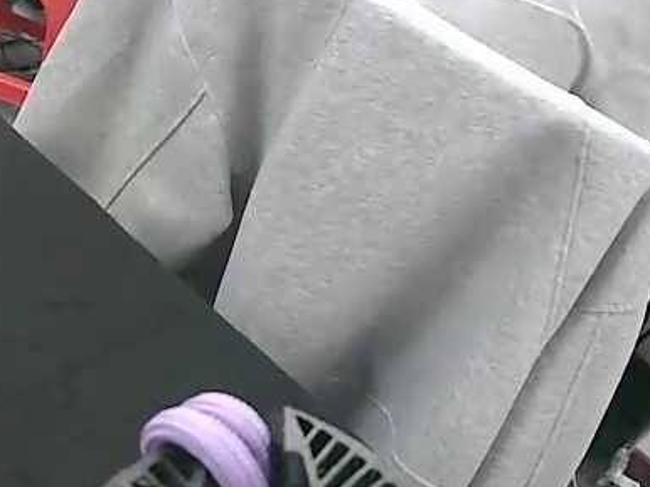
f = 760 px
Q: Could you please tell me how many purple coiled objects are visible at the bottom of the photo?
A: Just one.
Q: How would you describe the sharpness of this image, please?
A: Somewhat soft and slightly blurry.
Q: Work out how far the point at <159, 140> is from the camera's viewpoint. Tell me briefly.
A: That's 68.1 cm.
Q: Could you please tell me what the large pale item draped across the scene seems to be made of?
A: It seems to be made of a soft grey fabric.
